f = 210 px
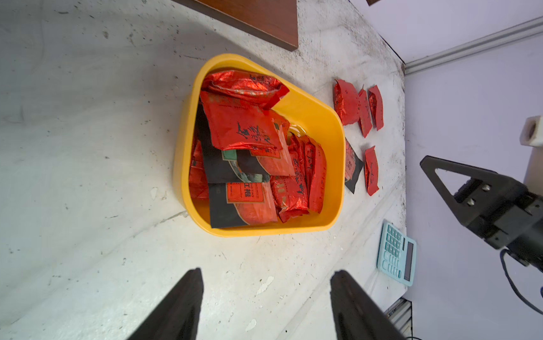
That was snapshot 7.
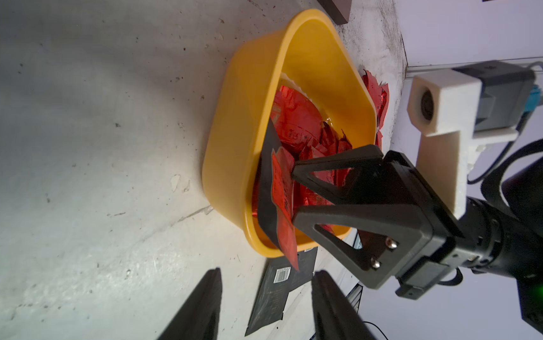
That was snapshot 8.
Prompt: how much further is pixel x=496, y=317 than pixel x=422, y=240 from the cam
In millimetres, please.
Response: 464 mm.

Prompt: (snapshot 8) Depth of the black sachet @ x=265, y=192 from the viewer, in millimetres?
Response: 124 mm.

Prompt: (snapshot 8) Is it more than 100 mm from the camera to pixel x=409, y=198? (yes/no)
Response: Yes.

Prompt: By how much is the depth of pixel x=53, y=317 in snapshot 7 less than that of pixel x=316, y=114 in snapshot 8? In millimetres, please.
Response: 81 mm.

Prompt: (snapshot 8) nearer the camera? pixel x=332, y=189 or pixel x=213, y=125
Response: Pixel x=213, y=125.

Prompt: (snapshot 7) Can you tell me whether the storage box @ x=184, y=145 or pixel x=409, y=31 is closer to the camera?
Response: The storage box @ x=184, y=145.

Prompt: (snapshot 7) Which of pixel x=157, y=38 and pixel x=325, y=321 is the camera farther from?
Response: Pixel x=325, y=321.

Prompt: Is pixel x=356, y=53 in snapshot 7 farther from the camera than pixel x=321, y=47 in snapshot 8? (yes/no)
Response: Yes.

